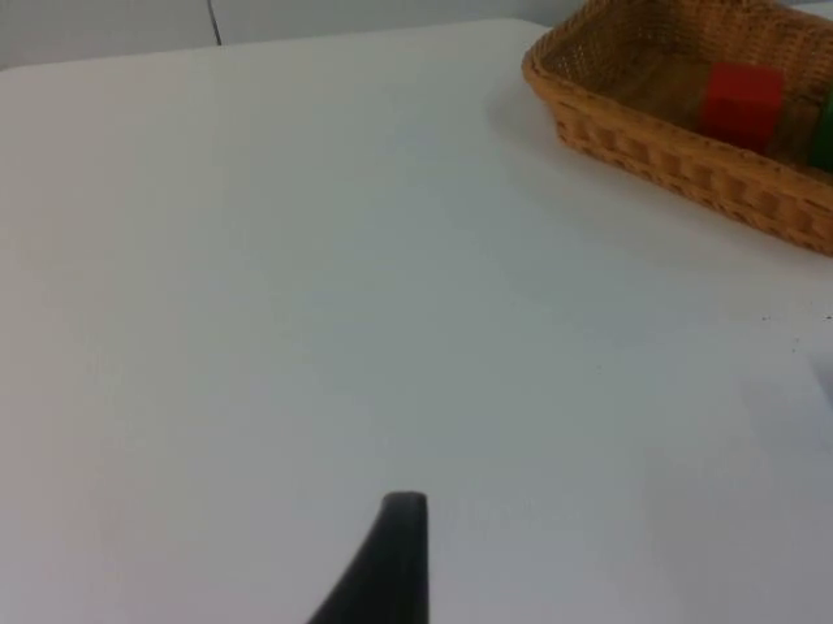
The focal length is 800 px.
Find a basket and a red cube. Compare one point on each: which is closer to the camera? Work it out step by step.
Basket: at (620, 72), depth ~ 66.1 cm
Red cube: at (745, 94), depth ~ 55.2 cm
Comparison: 55.2 < 66.1
Closer: red cube
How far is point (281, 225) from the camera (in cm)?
57.6
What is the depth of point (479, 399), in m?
0.473
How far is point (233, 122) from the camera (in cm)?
65.6
